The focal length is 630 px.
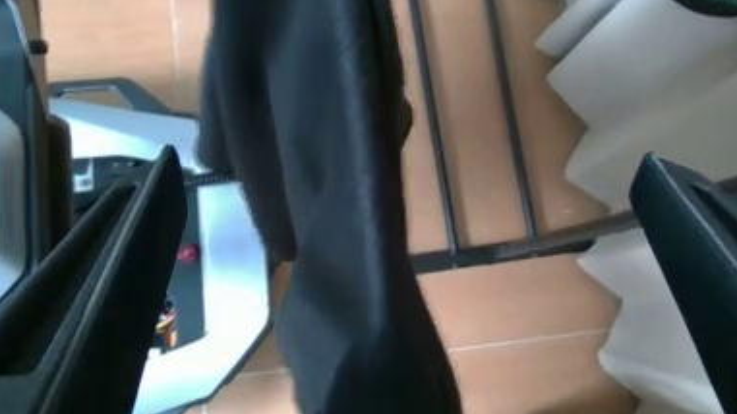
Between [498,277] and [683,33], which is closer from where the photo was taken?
[683,33]

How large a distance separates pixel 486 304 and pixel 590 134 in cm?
39.0

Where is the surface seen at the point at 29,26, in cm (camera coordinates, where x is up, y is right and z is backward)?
(12.1, -22.7, -41.6)

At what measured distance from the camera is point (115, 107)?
0.971 metres

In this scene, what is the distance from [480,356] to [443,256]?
202 millimetres

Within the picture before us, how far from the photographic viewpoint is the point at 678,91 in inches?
35.49

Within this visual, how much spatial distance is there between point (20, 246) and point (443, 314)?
901 millimetres

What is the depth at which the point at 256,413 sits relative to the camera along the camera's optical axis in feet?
3.910

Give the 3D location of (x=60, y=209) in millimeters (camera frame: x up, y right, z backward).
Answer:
(-2, -230, -465)

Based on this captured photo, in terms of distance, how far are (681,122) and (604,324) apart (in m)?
0.484

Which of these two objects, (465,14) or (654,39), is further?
(465,14)

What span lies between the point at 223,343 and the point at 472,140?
24.43 inches

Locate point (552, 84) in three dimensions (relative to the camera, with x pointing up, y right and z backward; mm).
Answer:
(247, 371, -1264)

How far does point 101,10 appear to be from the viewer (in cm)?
120.2

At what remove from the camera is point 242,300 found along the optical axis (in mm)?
957

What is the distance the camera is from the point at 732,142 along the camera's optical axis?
0.809 m

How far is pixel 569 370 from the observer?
47.20 inches

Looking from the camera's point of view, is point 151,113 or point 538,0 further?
point 538,0

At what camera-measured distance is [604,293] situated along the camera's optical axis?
1221 mm

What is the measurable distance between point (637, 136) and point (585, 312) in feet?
1.295

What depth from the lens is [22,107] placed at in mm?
410
